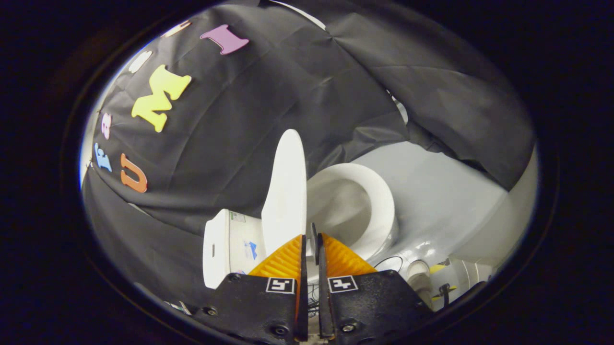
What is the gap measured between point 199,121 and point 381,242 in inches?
33.40

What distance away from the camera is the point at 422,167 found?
612 millimetres

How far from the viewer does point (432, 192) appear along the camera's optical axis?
0.515 m

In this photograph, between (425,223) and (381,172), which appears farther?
(381,172)

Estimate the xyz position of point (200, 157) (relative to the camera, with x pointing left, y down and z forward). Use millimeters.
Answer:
(584, -104, 652)

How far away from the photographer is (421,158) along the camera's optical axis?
64.1cm

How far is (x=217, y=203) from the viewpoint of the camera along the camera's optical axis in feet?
2.773

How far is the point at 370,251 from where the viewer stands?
0.720 ft

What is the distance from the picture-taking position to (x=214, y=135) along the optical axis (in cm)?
62.7

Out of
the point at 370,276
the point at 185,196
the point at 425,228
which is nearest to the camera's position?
the point at 370,276

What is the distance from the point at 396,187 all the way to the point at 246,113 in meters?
0.826

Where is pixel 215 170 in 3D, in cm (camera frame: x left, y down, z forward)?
(52.7, -2.4, 73.2)

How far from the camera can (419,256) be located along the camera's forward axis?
0.403 metres

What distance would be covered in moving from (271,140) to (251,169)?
8.54 inches

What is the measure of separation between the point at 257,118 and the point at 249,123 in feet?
0.162

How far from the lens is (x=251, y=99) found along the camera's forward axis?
1.981 ft

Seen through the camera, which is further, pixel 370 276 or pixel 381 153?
pixel 381 153
